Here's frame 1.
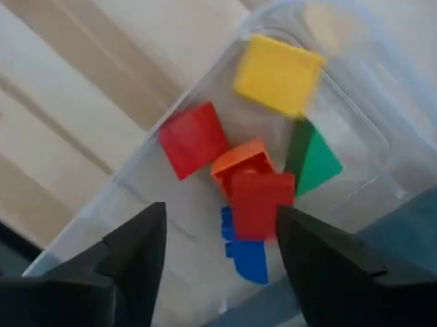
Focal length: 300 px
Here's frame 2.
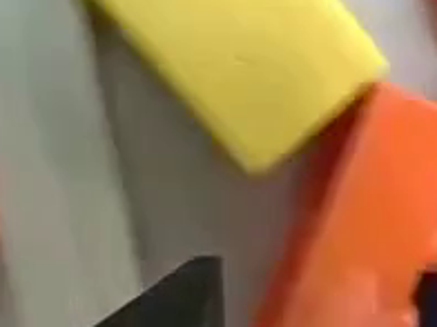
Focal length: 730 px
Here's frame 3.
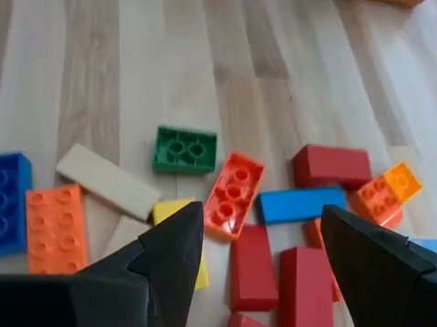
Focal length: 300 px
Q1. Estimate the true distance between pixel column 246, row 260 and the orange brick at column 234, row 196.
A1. 4.8 cm.

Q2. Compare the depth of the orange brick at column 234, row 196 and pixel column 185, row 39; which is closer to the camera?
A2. The orange brick at column 234, row 196.

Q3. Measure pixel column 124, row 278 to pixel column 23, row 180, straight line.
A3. 18.7 cm.

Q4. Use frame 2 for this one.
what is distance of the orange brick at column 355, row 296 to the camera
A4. 12.1 cm.

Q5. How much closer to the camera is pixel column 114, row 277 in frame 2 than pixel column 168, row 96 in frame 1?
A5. 3.8 cm.

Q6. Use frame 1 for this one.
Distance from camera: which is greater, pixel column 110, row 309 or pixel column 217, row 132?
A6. Pixel column 217, row 132.

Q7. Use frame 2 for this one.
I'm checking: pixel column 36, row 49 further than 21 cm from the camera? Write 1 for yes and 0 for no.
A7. 0

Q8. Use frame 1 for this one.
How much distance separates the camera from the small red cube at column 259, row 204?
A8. 16.2 cm.

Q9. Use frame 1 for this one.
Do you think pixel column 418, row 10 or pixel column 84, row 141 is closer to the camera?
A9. Pixel column 418, row 10.

